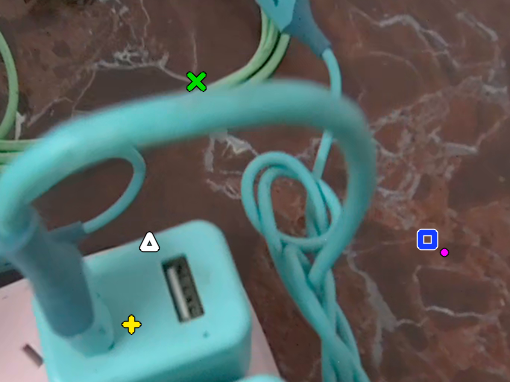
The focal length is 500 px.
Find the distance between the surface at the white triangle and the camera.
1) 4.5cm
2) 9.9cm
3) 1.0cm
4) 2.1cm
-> 2
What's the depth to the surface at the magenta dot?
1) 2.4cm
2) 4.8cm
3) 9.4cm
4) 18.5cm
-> 4
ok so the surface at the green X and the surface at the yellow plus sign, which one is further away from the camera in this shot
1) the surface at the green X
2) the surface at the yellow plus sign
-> 1
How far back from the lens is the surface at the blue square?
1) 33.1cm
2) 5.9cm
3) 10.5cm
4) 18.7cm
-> 4
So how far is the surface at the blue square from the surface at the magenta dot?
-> 0.7cm
